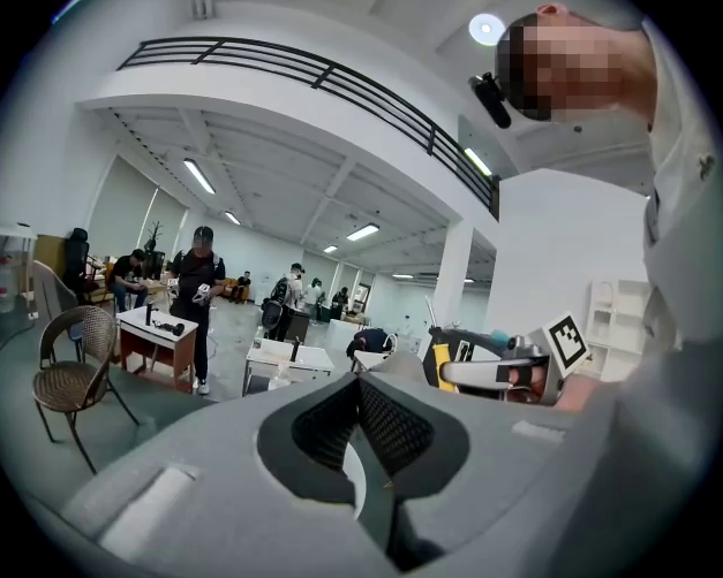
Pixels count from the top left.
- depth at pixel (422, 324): 539 cm
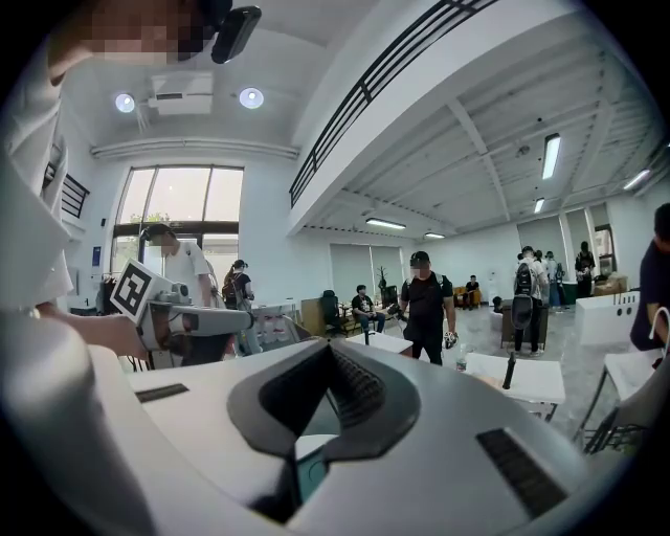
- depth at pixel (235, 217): 348 cm
